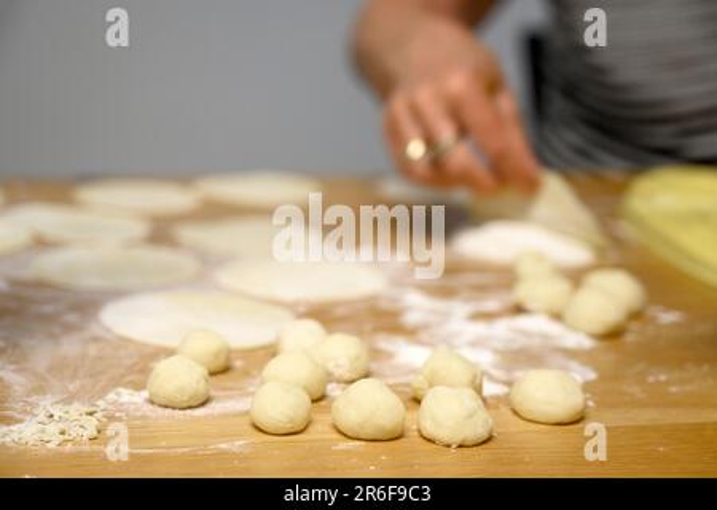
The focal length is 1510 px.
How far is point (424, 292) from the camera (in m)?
0.983
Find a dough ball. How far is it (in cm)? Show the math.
Position in the image: (548, 397)
Edge pixels: (510, 392), (583, 402)
Size in the image = √((583 - 510)² + (402 - 392)²) = 74 px
Physical size ≈ 3.9 cm
Distance = focal length · physical size / size in the image = 1510 · 3.9 / 74 = 79.6 cm
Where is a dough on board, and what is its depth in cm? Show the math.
Position in the image: (195, 316)
Edge pixels: (99, 314), (290, 321)
Size in the image = √((290 - 99)² + (321 - 314)²) = 191 px
Physical size ≈ 11.5 cm
Distance = focal length · physical size / size in the image = 1510 · 11.5 / 191 = 90.9 cm
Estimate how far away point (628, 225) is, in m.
1.143
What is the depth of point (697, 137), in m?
1.204
